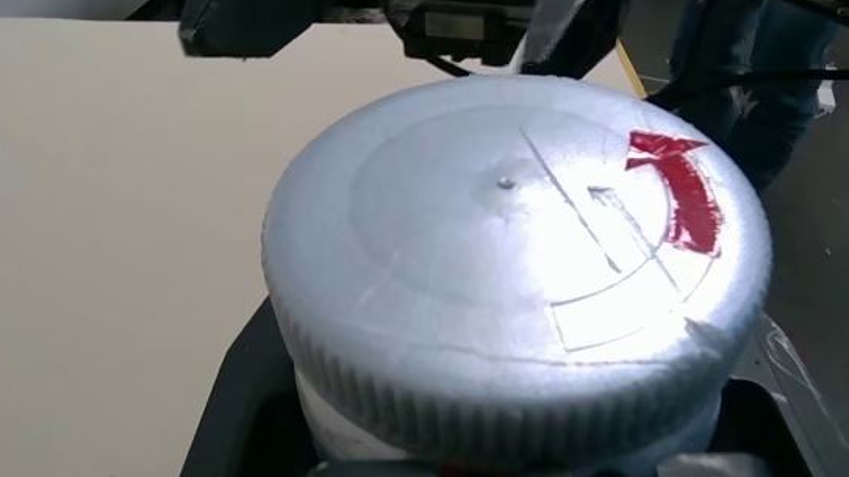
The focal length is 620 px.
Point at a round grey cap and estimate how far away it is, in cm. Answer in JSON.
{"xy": [518, 265], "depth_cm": 7.0}
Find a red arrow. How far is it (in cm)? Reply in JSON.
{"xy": [696, 221], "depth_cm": 7.3}
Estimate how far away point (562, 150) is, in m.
0.083
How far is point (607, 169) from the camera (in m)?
0.080
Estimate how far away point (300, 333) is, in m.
0.067
